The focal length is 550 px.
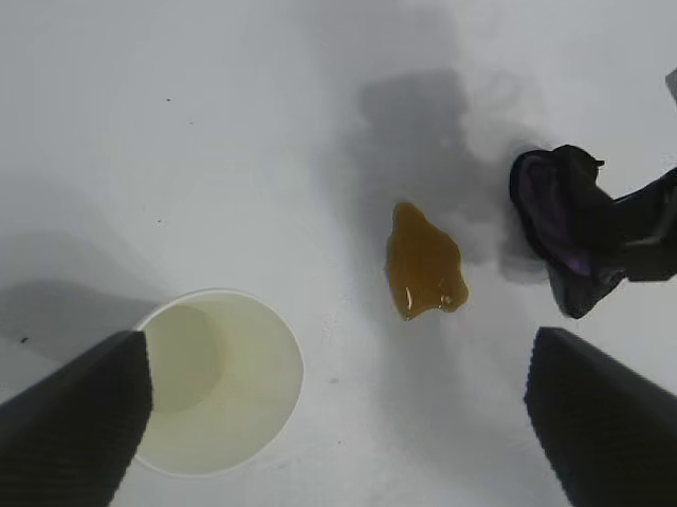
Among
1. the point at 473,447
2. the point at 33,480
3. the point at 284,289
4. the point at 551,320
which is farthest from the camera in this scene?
the point at 551,320

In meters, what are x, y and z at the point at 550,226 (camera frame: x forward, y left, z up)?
(0.366, -0.137, 0.009)

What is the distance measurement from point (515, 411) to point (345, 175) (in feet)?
0.664

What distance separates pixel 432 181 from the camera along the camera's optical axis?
1.181 feet

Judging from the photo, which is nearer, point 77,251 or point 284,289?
point 77,251

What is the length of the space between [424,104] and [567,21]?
0.162 meters

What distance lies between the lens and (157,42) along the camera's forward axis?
27.9cm

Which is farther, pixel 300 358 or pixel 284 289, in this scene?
pixel 284 289

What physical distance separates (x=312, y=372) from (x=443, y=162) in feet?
0.535

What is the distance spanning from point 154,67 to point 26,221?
0.097 m

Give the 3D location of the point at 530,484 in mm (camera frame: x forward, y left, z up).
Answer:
(379, -128, -169)

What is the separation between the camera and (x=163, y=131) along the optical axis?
27.7cm

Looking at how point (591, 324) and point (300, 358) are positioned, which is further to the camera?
point (591, 324)

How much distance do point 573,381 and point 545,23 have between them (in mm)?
388

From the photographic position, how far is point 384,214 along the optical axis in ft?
1.114

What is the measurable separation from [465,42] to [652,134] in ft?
0.659

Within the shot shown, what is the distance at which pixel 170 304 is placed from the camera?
203 millimetres

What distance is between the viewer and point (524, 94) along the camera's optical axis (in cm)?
40.6

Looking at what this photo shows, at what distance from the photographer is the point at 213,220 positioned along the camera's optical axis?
28.6 cm

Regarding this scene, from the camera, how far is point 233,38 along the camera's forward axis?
0.984ft

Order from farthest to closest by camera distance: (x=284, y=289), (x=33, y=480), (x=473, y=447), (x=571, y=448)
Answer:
(x=473, y=447) → (x=284, y=289) → (x=571, y=448) → (x=33, y=480)

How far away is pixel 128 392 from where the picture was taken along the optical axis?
0.111 meters

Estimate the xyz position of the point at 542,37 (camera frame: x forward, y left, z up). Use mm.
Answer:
(419, -150, 154)
